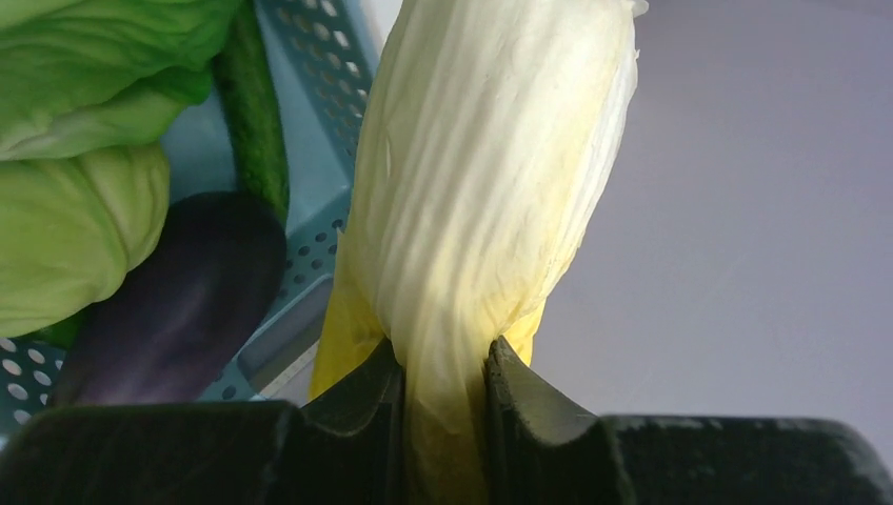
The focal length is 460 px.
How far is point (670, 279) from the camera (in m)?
0.274
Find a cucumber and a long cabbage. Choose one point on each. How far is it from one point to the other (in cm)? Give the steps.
Cucumber: pixel (253, 105), depth ≈ 23.1 cm
Long cabbage: pixel (495, 158), depth ≈ 10.0 cm
Gap in the image plane ≈ 12.4 cm
Depth gap = 23.1 - 10.0 = 13.1 cm
Straight-line distance = √(gap in the image plane² + depth gap²) = √(12.4² + 13.1²) = 18.0 cm
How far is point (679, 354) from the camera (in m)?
0.248
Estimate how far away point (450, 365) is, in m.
0.104
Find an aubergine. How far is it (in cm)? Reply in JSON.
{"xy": [170, 317], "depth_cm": 20.4}
